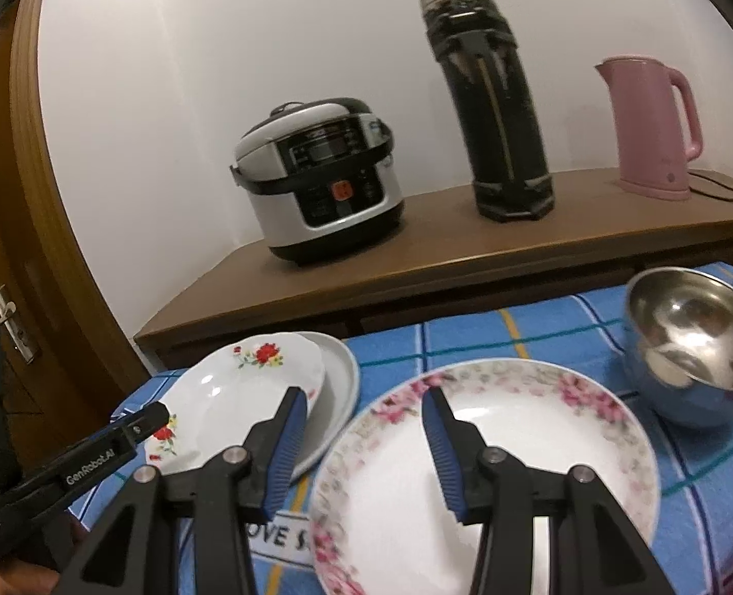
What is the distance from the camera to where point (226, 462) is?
0.221ft

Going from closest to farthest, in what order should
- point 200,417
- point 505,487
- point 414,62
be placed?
point 505,487, point 200,417, point 414,62

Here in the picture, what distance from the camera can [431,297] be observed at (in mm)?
314

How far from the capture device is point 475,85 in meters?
0.27

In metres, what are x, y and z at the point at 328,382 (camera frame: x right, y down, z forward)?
(-0.032, 0.071, 0.257)

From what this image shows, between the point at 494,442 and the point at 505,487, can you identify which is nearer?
the point at 505,487

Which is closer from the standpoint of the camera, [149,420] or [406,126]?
[149,420]

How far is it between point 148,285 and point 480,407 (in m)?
0.55

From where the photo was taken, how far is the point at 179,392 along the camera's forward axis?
0.26 meters

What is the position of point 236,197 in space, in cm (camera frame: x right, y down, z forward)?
(-31.4, -24.9, 69.2)

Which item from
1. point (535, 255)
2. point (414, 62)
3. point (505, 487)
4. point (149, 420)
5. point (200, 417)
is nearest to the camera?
point (505, 487)

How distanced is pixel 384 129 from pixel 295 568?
0.46m

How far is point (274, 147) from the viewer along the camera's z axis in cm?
32.1

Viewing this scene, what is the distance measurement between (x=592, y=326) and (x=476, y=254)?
0.13 meters

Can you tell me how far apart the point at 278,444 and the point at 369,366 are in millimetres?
183

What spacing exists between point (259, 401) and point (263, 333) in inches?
4.62

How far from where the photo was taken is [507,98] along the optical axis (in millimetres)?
274

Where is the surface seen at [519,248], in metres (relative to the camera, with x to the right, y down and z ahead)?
(0.148, -0.049, 0.276)

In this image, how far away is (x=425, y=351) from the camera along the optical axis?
0.833ft

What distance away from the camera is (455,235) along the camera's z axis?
35.4cm

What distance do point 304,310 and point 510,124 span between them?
0.31 meters

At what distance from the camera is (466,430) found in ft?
0.28

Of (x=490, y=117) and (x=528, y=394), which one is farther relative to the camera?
(x=490, y=117)
